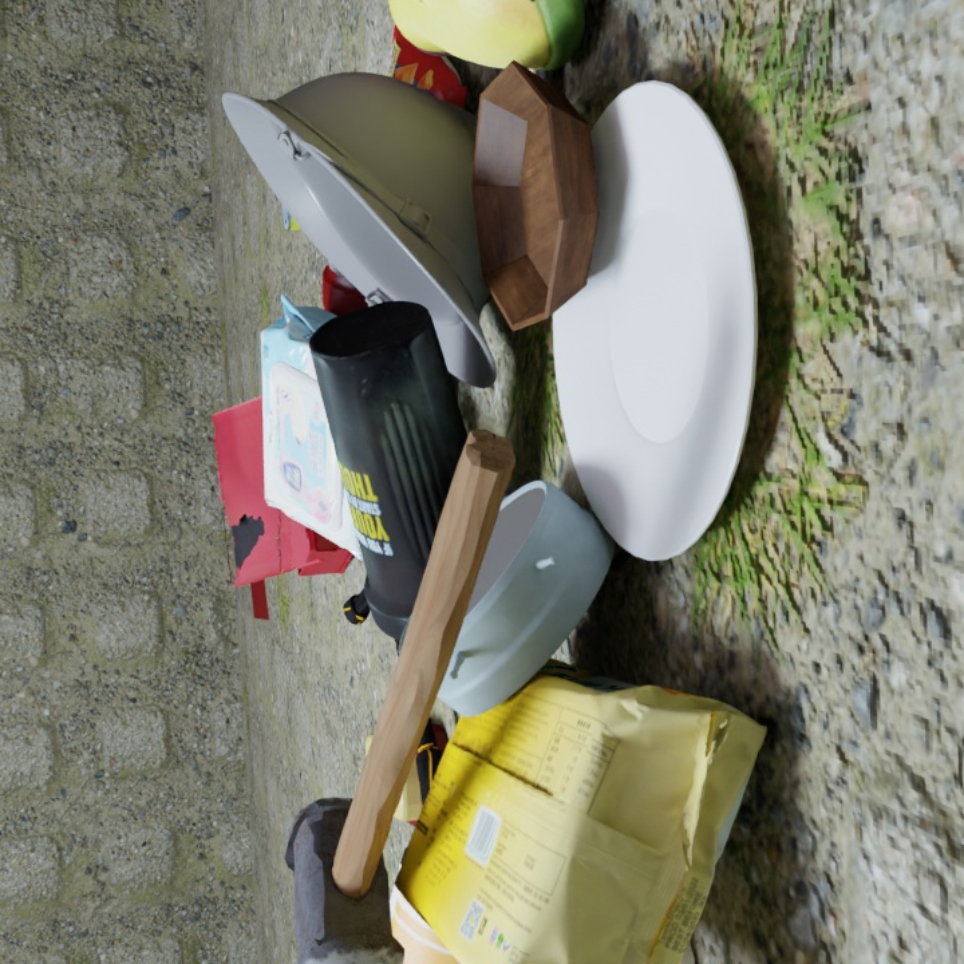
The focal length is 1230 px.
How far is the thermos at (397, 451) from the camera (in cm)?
73.8
